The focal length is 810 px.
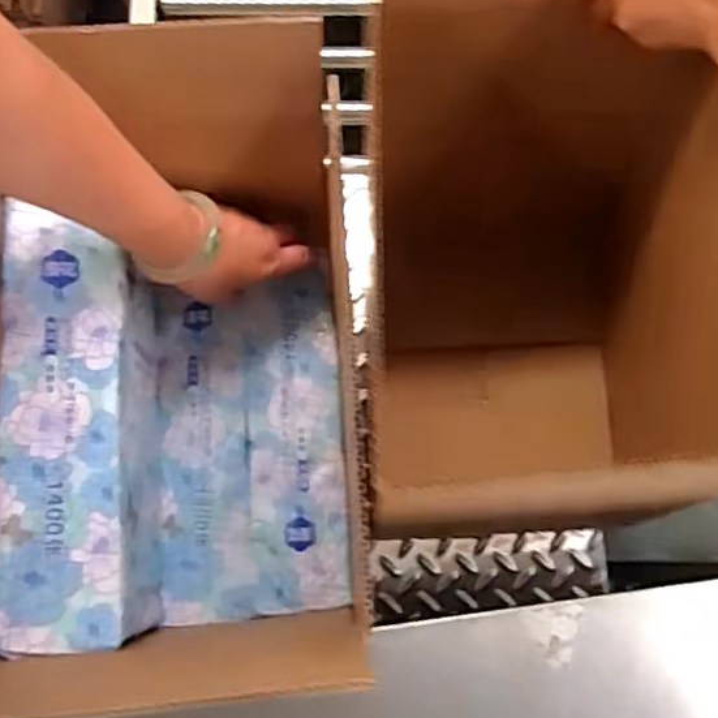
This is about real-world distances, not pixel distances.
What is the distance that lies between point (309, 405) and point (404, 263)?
0.21m

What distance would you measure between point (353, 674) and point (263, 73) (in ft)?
1.28

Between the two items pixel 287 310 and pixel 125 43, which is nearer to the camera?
pixel 125 43

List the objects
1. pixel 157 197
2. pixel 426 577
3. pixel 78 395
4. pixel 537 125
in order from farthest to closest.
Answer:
pixel 426 577 > pixel 537 125 > pixel 78 395 > pixel 157 197

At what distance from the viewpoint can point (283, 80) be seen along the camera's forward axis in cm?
55.7

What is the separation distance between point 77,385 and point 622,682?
43.9 cm

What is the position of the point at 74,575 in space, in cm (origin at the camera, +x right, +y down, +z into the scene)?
(-20.0, 15.1, 56.1)

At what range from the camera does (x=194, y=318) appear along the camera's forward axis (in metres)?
0.76

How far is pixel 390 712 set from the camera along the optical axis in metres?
0.57

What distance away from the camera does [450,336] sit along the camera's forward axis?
91.2cm

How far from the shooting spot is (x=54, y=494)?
57.0 cm

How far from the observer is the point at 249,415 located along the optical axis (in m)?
0.74

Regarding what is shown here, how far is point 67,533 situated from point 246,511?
19.5 cm

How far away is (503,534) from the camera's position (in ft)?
2.91

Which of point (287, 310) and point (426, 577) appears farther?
point (426, 577)

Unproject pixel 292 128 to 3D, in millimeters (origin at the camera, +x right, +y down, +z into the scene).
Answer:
(-50, -172, 597)

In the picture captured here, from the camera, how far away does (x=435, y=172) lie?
774 mm

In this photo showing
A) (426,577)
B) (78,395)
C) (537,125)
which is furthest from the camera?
(426,577)

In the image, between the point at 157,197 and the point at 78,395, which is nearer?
the point at 157,197

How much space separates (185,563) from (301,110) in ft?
1.31

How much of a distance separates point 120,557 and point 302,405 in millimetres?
236

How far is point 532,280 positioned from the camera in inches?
33.85

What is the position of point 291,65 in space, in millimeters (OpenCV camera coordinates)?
(-46, -199, 543)
